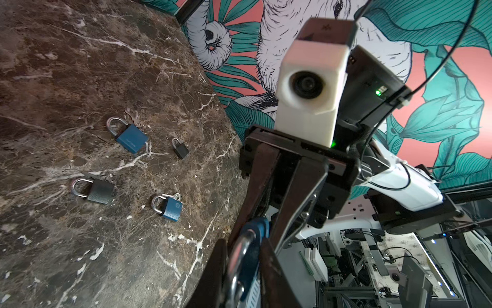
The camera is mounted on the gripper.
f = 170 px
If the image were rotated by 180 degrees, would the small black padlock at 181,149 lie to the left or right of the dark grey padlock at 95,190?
left

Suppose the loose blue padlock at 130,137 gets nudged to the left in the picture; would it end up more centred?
no

